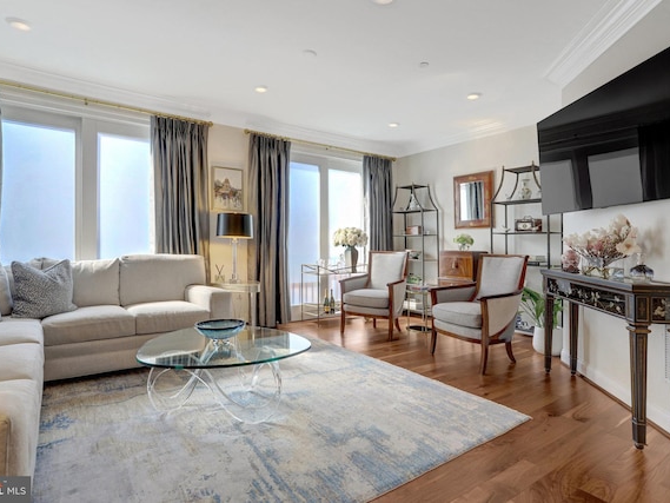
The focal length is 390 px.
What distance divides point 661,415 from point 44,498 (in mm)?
3099

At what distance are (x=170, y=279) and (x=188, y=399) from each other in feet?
5.17

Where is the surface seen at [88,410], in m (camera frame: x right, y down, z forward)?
(-1.52, 0.98, 2.35)

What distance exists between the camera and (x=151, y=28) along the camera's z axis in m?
2.73

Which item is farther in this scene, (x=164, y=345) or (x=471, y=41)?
(x=471, y=41)

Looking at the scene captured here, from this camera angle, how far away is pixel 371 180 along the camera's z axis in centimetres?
589

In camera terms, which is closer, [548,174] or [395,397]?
[395,397]

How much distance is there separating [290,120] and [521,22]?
2788mm

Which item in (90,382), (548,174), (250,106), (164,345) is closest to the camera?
(164,345)

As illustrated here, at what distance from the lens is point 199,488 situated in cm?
161

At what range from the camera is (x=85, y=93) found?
143 inches

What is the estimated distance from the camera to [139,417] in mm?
2259

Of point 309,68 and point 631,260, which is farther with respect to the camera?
point 309,68

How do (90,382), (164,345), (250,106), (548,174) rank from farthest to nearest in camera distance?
(250,106) > (548,174) > (90,382) > (164,345)

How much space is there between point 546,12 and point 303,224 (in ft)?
11.7

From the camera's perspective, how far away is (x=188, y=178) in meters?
4.15

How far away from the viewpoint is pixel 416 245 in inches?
234

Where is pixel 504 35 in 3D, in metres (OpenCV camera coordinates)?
(1.24, -1.58, 2.87)

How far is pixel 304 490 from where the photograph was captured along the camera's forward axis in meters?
1.61

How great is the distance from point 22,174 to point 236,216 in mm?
1935

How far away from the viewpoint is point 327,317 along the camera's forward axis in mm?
5429

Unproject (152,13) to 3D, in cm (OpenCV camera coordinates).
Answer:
(-122, -158, 254)

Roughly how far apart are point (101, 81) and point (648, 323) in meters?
4.56
